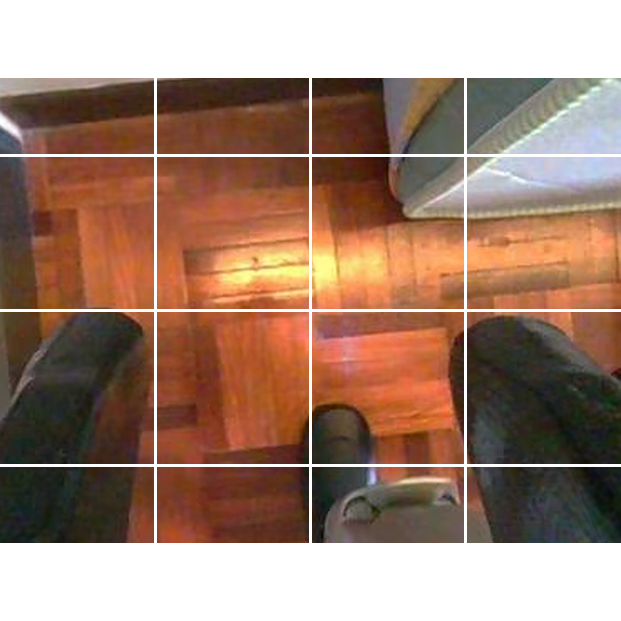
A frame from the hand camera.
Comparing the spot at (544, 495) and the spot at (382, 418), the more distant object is the spot at (382, 418).
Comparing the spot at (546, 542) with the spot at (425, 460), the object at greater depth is the spot at (425, 460).
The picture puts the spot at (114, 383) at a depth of 3.1 in.
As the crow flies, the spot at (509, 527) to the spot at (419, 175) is 18.2 in.
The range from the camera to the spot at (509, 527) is 3.4 in.
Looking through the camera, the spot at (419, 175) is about 20.8 in away.
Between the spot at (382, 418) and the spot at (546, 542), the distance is 23.8 in.
